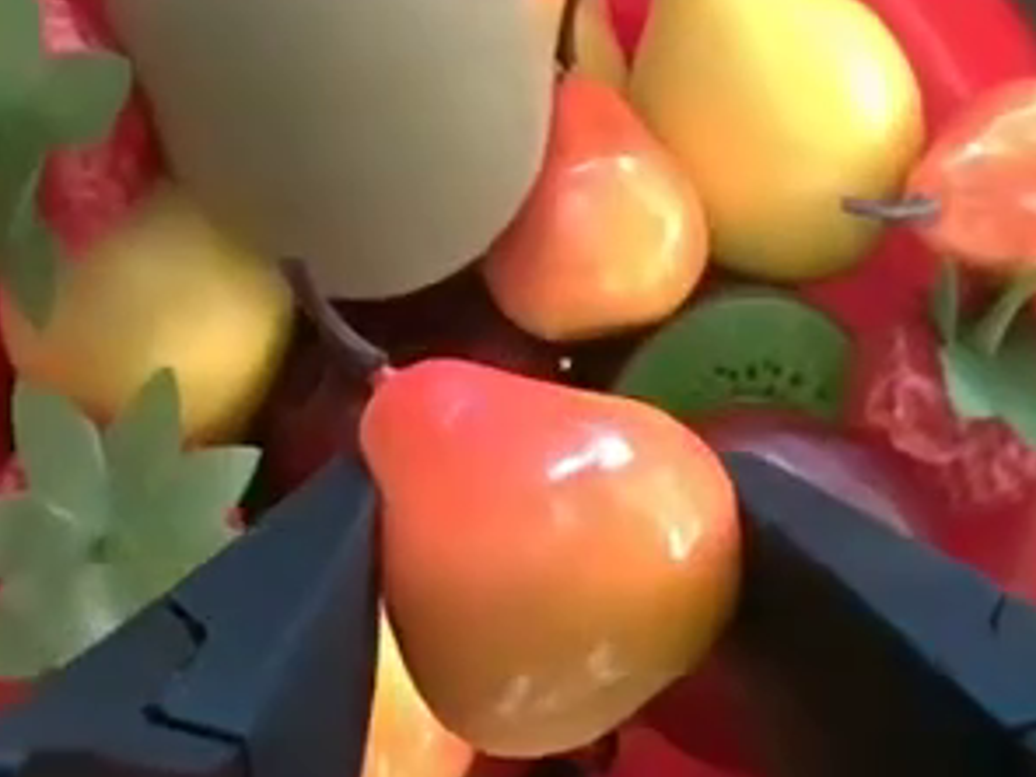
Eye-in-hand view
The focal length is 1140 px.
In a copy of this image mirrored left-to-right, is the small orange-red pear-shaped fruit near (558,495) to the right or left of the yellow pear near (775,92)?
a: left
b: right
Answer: b
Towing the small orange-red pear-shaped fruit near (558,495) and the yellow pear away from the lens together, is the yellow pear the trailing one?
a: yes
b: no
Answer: b
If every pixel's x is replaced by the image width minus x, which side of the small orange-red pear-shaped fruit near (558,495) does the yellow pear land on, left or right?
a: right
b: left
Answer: b
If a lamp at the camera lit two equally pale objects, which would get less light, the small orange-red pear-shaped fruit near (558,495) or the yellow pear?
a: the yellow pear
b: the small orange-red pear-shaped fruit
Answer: a
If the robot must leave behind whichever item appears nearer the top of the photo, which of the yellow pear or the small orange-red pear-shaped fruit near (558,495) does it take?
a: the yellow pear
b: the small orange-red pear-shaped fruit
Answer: b
